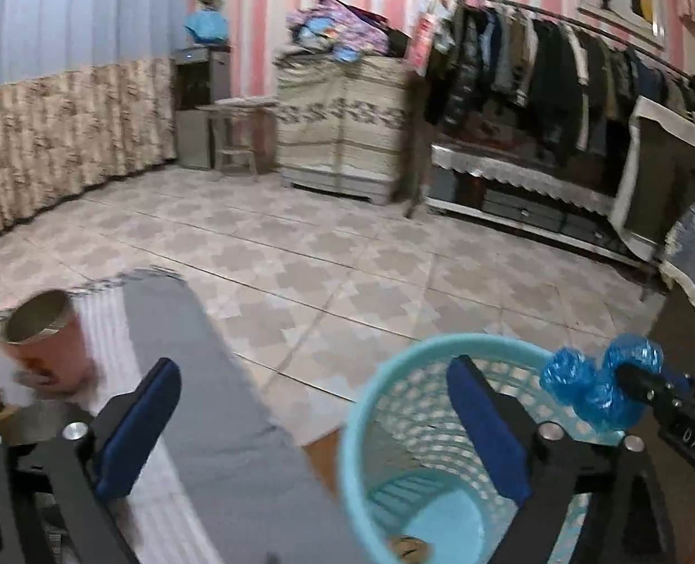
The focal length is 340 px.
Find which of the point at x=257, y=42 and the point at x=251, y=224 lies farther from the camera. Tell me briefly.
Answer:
Farther: the point at x=257, y=42
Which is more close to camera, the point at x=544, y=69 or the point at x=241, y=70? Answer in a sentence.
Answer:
The point at x=544, y=69 is closer.
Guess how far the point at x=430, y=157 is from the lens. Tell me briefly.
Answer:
6.3 feet.
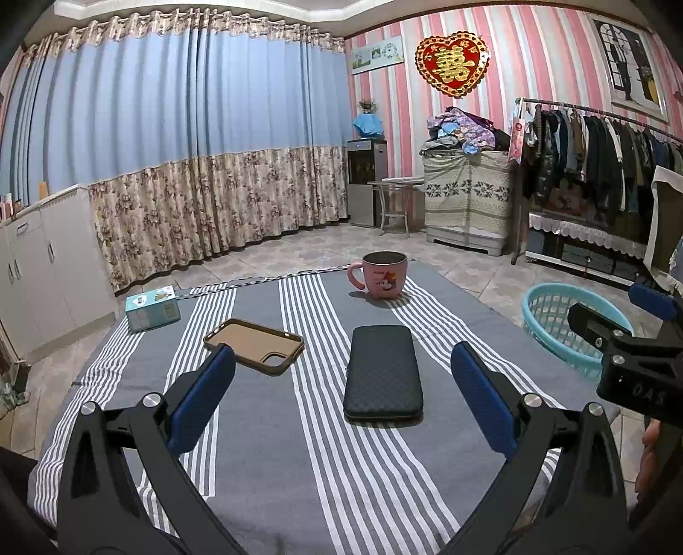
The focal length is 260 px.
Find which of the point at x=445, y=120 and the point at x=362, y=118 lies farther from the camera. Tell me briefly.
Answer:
Farther: the point at x=362, y=118
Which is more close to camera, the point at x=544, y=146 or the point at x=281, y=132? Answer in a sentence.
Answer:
The point at x=544, y=146 is closer.
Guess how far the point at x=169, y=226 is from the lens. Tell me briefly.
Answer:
6.3 feet.
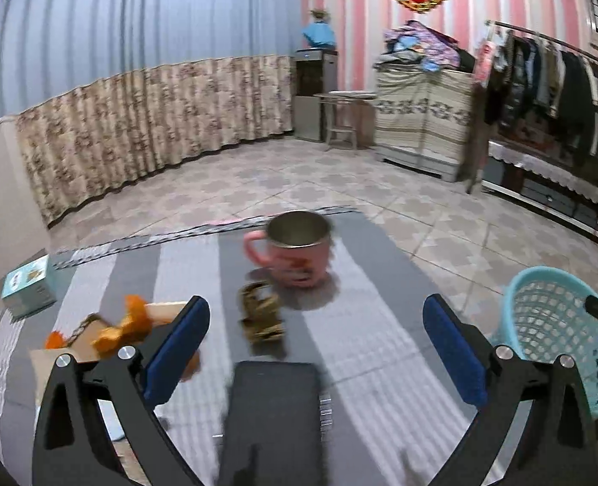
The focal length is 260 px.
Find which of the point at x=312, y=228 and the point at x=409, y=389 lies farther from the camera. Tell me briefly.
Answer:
Farther: the point at x=312, y=228
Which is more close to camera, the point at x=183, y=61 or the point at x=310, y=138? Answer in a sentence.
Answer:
The point at x=183, y=61 is closer.
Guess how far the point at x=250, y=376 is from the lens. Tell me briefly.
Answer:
0.6 feet.
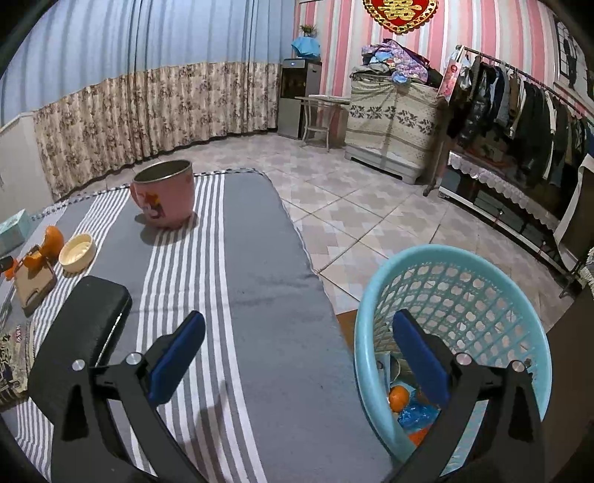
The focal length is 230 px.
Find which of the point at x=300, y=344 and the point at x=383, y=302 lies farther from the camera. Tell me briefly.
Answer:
Farther: the point at x=383, y=302
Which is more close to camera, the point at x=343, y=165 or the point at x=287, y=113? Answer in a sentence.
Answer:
The point at x=343, y=165 is closer.
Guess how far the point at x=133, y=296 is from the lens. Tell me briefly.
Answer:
0.6 feet.
